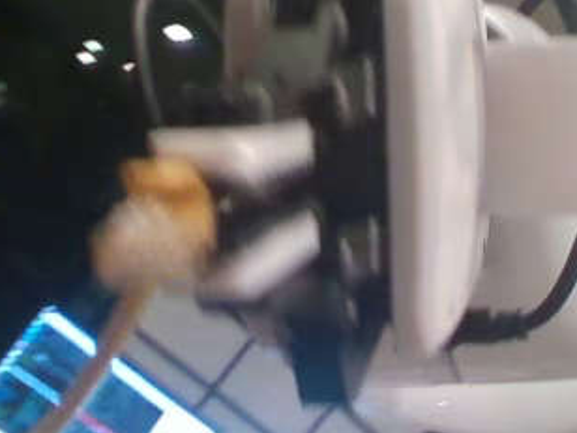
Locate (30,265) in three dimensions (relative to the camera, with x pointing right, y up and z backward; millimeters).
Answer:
(-563, -108, -2559)

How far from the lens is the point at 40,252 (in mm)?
2575

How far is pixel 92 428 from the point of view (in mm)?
2019

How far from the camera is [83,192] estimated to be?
2649mm

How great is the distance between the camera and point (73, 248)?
262.0 centimetres

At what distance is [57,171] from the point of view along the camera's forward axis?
103.25 inches

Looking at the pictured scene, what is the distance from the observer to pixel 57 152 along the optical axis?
2.63 metres

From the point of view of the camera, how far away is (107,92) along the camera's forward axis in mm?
2696

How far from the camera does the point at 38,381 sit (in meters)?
2.07

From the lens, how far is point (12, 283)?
99.55 inches

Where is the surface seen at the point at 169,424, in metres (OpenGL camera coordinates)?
(-0.216, -0.377, -2.077)
